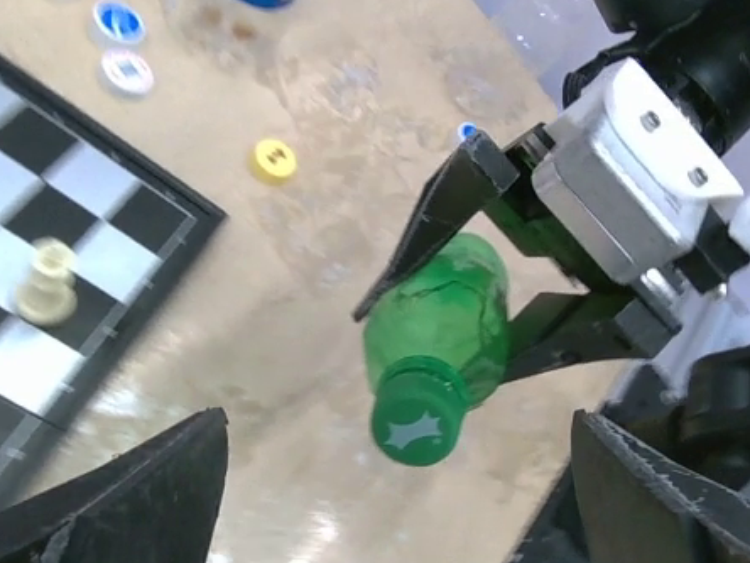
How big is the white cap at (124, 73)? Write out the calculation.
Physical size ~ 3.1 cm
Endpoints: (100, 73), (152, 73)
Size in the image = 152 - 100 = 52 px
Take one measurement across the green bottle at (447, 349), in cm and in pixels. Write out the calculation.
Physical size ~ 5.8 cm
Endpoints: (365, 352), (509, 347)
Size in the image = sqrt((509 - 365)**2 + (352 - 347)**2) = 144 px
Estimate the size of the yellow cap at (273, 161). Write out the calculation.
Physical size ~ 3.0 cm
Endpoints: (252, 161), (296, 161)
Size in the image = 296 - 252 = 44 px
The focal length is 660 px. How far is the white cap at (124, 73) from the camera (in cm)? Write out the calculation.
Distance = focal length * physical size / size in the image = 660 * 3.1 / 52 = 39.3 cm
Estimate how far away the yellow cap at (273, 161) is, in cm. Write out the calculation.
Distance = focal length * physical size / size in the image = 660 * 3.0 / 44 = 45.0 cm
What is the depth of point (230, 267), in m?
0.41
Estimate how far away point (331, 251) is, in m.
0.46
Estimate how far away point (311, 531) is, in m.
0.38
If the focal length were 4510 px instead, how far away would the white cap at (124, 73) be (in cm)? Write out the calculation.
Distance = focal length * physical size / size in the image = 4510 * 3.1 / 52 = 268.9 cm
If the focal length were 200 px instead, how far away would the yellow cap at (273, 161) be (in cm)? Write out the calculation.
Distance = focal length * physical size / size in the image = 200 * 3.0 / 44 = 13.6 cm
